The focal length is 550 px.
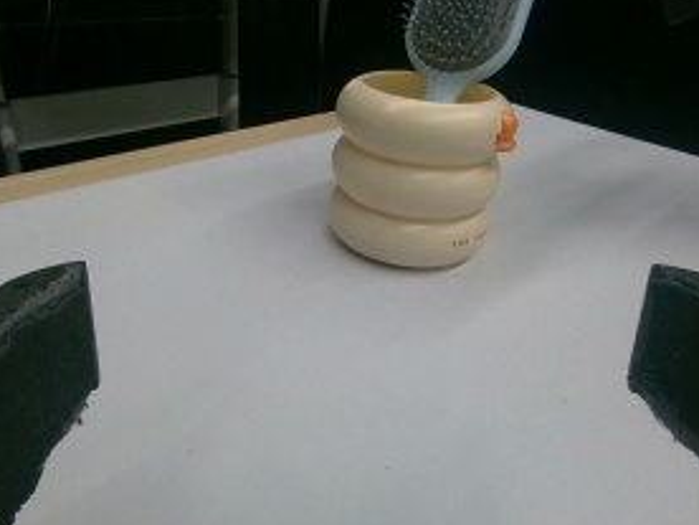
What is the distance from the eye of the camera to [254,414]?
0.225 meters

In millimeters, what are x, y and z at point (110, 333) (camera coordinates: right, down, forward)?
(-115, 34, 256)

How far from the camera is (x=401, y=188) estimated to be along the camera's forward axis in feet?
0.994

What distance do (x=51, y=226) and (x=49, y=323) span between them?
11.82 inches

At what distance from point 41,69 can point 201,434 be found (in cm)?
168.4

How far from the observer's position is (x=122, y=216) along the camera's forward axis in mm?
355

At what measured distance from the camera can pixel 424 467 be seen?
0.213 metres

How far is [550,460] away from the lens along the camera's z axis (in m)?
0.225

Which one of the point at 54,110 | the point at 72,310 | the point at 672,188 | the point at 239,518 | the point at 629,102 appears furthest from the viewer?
the point at 54,110

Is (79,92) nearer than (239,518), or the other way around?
(239,518)

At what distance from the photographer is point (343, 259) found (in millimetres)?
338

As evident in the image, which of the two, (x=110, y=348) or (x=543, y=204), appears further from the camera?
(x=543, y=204)

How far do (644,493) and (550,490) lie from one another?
0.119 feet

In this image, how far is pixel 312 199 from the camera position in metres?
0.410

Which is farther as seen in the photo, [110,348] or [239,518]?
[110,348]

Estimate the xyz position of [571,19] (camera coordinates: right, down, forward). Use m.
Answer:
(0.357, -0.394, 0.899)

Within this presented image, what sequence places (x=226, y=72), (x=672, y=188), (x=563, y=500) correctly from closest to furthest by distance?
(x=563, y=500) < (x=672, y=188) < (x=226, y=72)

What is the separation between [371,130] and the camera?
29.5 centimetres

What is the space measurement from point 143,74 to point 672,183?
5.375 feet

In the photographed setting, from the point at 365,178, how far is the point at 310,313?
82 mm

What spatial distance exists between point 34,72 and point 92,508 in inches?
66.70

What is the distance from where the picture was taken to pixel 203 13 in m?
1.757

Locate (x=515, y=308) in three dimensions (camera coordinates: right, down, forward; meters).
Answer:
(0.092, 0.025, 0.314)
